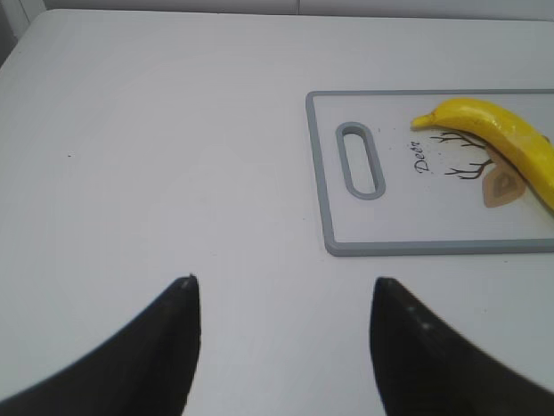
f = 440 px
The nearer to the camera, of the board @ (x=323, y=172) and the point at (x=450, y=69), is the board @ (x=323, y=172).
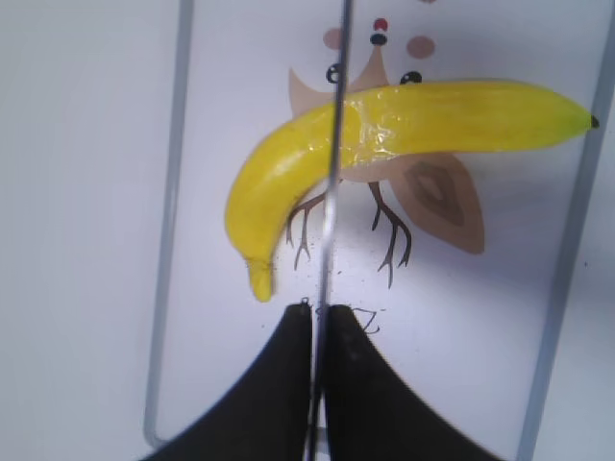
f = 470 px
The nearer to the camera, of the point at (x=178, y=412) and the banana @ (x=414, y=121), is the banana @ (x=414, y=121).
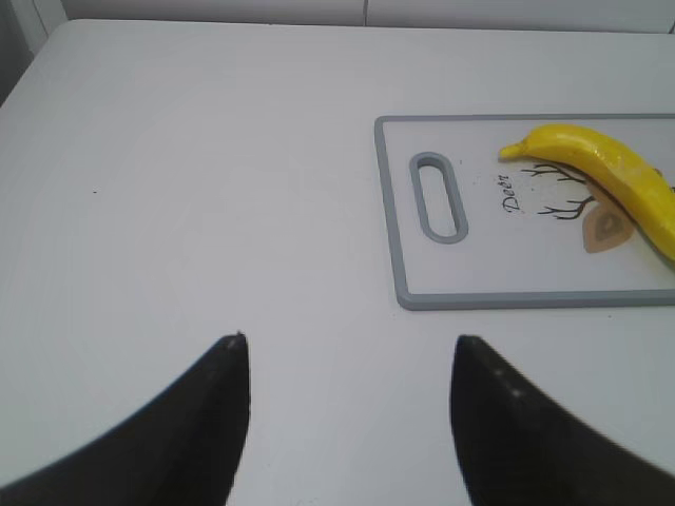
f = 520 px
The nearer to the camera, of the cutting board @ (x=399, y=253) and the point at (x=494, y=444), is the point at (x=494, y=444).
